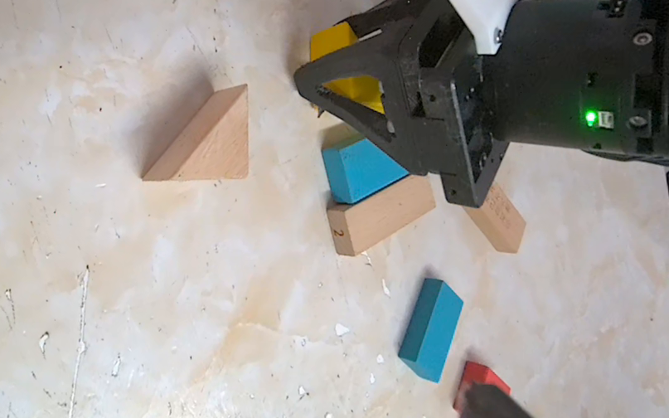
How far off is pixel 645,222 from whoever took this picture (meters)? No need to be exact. It's 0.62 meters away.
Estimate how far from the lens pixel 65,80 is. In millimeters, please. Estimated at 213 millimeters.
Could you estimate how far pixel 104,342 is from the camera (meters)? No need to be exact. Roughly 0.23 meters.
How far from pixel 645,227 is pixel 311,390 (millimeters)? About 434 millimeters.
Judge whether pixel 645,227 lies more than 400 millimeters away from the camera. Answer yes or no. yes
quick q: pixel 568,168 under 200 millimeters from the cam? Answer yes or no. no
